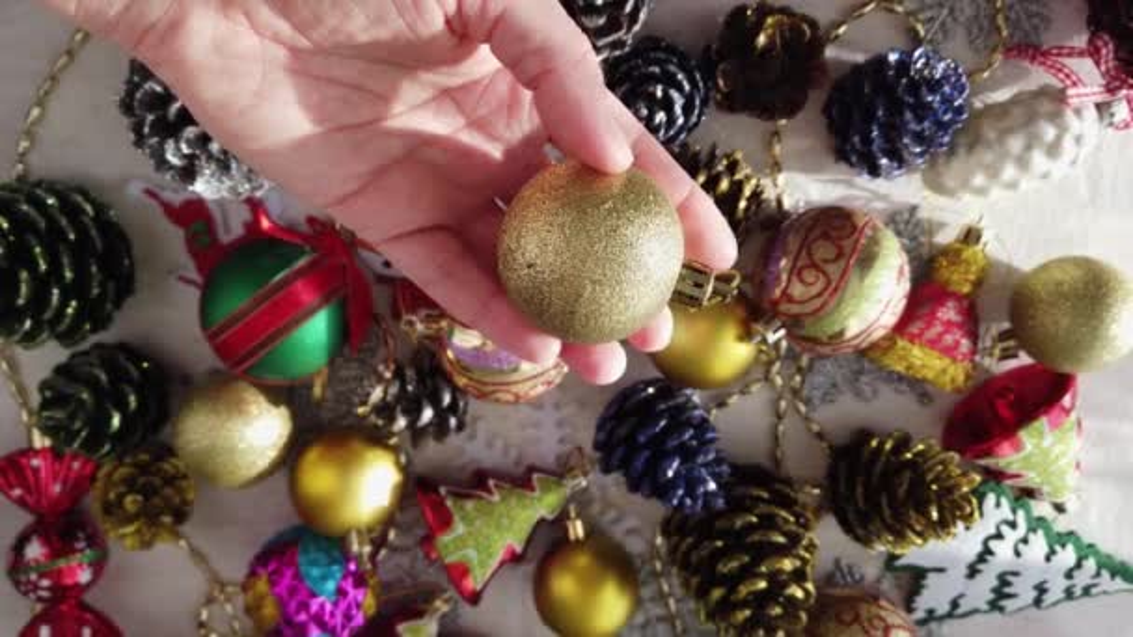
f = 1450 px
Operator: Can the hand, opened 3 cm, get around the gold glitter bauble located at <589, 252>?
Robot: no
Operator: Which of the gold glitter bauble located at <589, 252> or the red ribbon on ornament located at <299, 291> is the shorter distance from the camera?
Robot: gold glitter bauble
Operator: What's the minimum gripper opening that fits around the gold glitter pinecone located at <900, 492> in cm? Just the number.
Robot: 3.6
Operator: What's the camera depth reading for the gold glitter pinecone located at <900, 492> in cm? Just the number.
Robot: 43.4
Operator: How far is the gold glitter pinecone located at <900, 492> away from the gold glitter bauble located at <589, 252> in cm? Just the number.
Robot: 13.8
